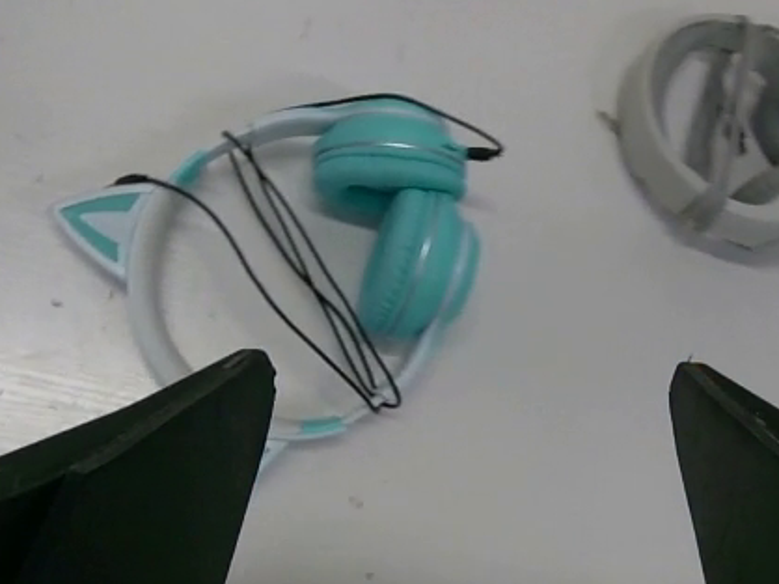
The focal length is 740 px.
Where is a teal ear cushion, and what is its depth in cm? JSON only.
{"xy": [425, 234], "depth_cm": 39.1}
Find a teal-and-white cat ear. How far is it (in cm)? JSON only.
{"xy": [97, 221], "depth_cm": 36.7}
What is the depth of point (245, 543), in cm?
38.3
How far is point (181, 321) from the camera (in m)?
0.40
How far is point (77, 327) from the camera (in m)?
0.37
